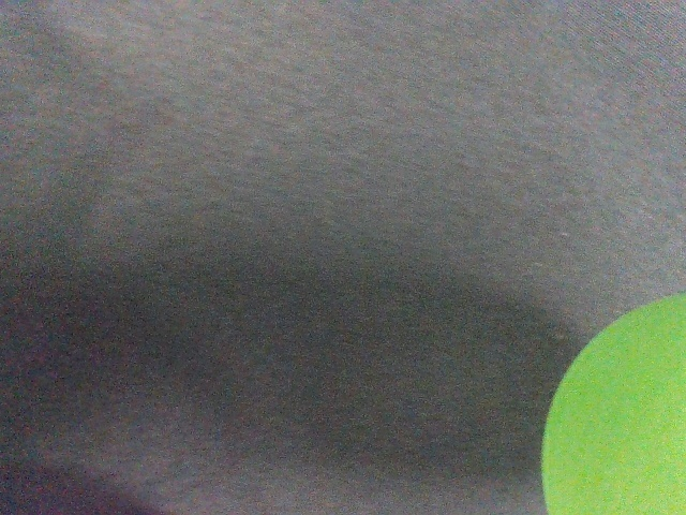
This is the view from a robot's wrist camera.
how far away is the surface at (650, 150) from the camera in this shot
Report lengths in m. Looks like 0.168 m.
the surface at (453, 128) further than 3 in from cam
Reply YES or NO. YES
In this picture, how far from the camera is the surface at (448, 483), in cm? That's 17.2 cm.
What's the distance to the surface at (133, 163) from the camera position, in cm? Roughly 17.1 cm from the viewpoint.
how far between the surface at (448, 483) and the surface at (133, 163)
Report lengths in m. That's roughly 0.117 m.
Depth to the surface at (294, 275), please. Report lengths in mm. It's 171 mm away.
